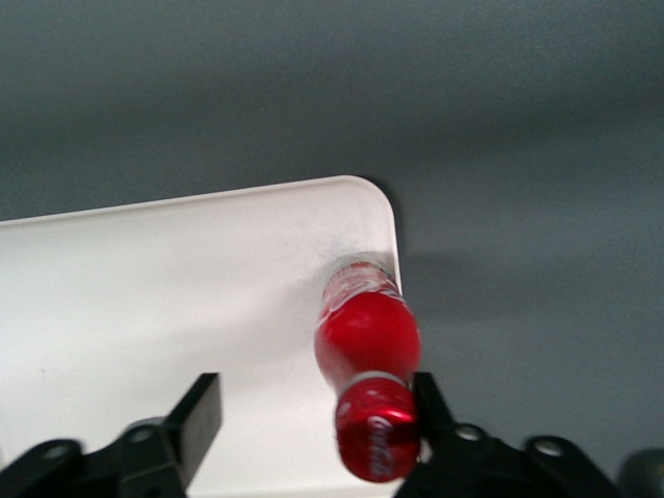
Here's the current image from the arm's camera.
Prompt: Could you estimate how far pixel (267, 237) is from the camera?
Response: 30.0 cm.

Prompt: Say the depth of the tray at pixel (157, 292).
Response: 31.2 cm.

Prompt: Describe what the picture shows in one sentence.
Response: A red bottle with a shiny red cap-like end lies at the corner of a white tray on a dark grey surface, with two black gripper fingers in the foreground.

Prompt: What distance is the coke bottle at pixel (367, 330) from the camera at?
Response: 16.7 cm.

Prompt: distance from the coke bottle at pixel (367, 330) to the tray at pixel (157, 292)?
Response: 21.1 cm.

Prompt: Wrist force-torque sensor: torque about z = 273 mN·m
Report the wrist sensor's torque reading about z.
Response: The torque about z reads 273 mN·m.

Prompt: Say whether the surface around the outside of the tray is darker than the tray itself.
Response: Yes, it's darker.

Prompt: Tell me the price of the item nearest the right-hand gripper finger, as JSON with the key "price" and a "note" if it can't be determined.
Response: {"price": null, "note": "The price can't be determined from the photo."}

